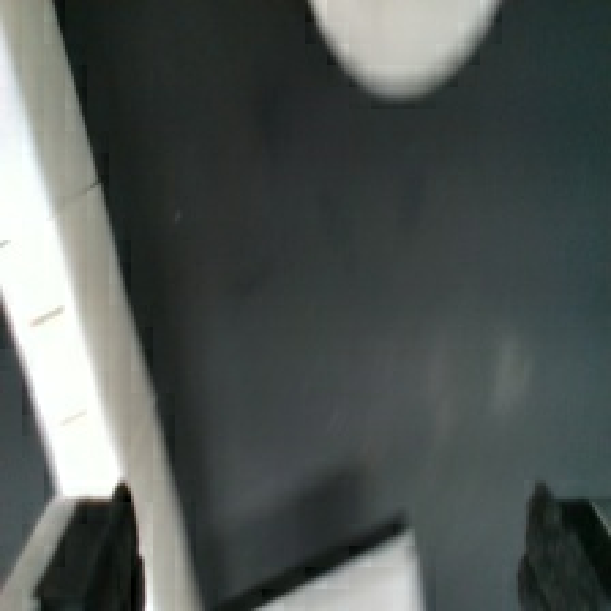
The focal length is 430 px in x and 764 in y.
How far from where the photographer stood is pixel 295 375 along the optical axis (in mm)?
169

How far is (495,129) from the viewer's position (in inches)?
6.06

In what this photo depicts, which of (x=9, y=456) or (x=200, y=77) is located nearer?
(x=200, y=77)

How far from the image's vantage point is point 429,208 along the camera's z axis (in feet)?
0.519

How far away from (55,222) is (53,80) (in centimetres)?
2.7

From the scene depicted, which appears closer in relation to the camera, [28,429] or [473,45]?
[473,45]

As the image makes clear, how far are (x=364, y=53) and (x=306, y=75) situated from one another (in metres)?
0.020

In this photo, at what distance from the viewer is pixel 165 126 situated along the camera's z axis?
15.0 cm

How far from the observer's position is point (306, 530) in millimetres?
182

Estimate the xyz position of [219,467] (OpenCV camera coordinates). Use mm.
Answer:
(-37, 38, 175)

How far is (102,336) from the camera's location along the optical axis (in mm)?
144

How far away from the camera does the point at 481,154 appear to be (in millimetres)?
155

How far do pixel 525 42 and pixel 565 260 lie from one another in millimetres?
49

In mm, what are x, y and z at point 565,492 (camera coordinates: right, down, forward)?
(108, 45, 182)

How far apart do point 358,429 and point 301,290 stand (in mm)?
41

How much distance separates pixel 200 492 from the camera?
0.177 metres

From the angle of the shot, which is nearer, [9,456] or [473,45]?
[473,45]

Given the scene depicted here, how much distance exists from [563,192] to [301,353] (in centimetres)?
10.2

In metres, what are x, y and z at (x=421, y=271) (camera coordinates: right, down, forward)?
(0.042, -0.006, 0.162)

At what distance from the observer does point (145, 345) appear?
0.540 feet

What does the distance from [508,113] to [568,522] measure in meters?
0.101
